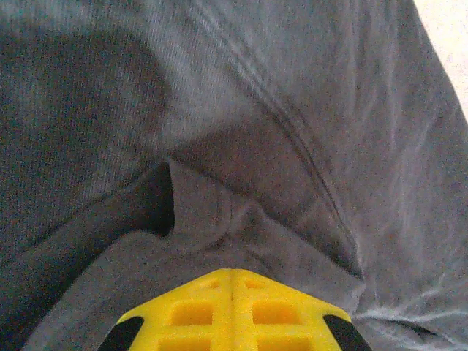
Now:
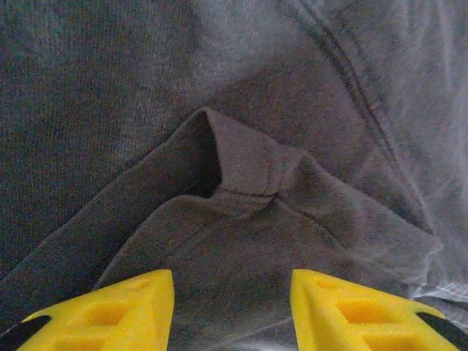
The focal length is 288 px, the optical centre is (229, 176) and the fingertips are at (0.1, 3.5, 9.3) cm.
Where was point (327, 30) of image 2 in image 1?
[280, 105]
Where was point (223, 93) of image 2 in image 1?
[187, 146]
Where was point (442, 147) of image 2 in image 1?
[382, 199]
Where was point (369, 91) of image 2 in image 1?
[315, 154]
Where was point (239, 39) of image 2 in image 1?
[203, 104]
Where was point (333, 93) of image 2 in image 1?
[283, 154]
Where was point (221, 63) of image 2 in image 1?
[187, 122]
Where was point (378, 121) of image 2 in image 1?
[322, 178]
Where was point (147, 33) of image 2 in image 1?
[121, 98]
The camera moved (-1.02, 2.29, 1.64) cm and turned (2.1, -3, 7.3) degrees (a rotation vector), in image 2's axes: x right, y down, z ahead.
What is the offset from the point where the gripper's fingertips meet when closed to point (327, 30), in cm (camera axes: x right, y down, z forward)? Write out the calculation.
Same point in image 1: (280, 105)
Lens distortion: small
Without the rotation = (280, 105) rotated by (-2.1, 3, -7.3) degrees = (286, 109)
Shift in y = 109 − 30 = 79 px
Pixels from centre = 109 − 176 = -67 px
Depth = (focal length × move down − pixels from centre × move ahead) ÷ shift = (288 × 2.29 − (-67) × 1.64) ÷ 79 = (659.52 − (-109.88)) ÷ 79 = 769.4 ÷ 79 = 9.7 cm
Right of the camera = (x − centre x) × depth ÷ focal length = (327 − 229) × 9.7 ÷ 288 = 3.3 cm
Down from the camera = (y − centre y) × depth ÷ focal length = (30 − 176) × 9.7 ÷ 288 = -4.9 cm
From the fingertips = (right, down, depth) − fingertips = (3.3, -4.9, 9.7) − (0.1, 3.5, 9.3) = (3.2, -8.4, 0.4) cm
Is that point where the fingertips would close? no
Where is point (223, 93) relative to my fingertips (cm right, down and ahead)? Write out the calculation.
Same point in image 1: (187, 146)
Lens distortion: small
Without the rotation = (187, 146) rotated by (-2.1, 3, -7.3) degrees = (200, 161)
Shift in y = 161 − 93 = 68 px
Pixels from centre = 161 − 176 = -15 px
Depth = (focal length × move down − pixels from centre × move ahead) ÷ shift = (288 × 2.29 − (-15) × 1.64) ÷ 68 = (659.52 − (-24.6)) ÷ 68 = 684.12 ÷ 68 = 10.1 cm
Right of the camera = (x − centre x) × depth ÷ focal length = (223 − 229) × 10.1 ÷ 288 = -0.2 cm
Down from the camera = (y − centre y) × depth ÷ focal length = (93 − 176) × 10.1 ÷ 288 = -2.9 cm
From the fingertips = (right, down, depth) − fingertips = (-0.2, -2.9, 10.1) − (0.1, 3.5, 9.3) = (-0.3, -6.4, 0.8) cm
Is that point where the fingertips would close? no
